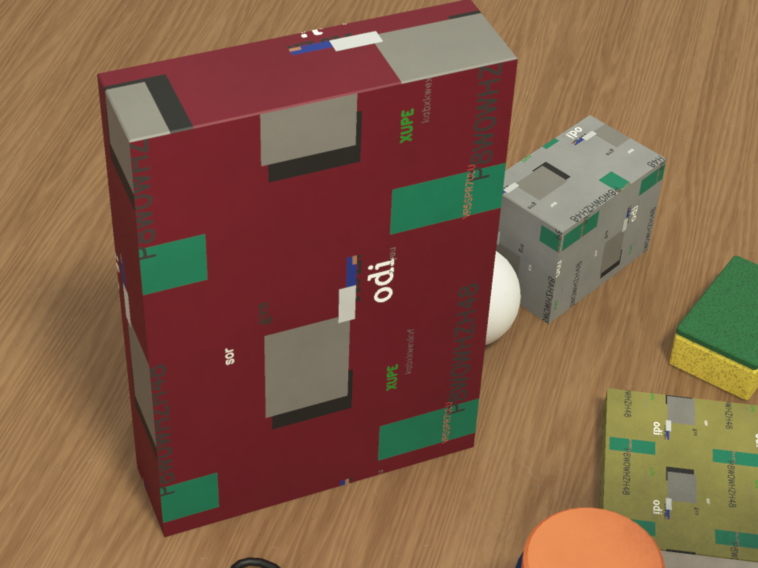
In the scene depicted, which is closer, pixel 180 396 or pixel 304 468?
pixel 180 396

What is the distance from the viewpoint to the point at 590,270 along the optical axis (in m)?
1.059

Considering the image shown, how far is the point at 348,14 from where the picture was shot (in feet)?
4.296

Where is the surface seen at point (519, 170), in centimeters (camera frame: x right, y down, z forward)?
(9.0, -7.3, 104.3)

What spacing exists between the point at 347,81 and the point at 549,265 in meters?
0.302

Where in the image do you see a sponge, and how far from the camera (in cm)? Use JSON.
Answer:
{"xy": [723, 331], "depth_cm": 100.8}

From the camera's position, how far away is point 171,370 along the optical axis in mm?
831

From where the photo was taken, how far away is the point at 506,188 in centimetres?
102.9

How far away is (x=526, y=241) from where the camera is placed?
103.0cm

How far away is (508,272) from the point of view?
1006mm

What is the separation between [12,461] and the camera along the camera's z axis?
0.955m

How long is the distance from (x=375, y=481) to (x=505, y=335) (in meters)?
0.150

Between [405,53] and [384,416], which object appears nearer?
[405,53]

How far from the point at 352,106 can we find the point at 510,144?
0.446m

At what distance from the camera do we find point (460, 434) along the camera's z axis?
0.962m

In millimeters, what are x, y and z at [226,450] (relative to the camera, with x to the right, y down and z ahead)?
(-84, 91, 889)

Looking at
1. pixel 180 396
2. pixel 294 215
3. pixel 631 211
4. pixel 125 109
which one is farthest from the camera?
pixel 631 211

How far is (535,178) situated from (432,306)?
0.193m
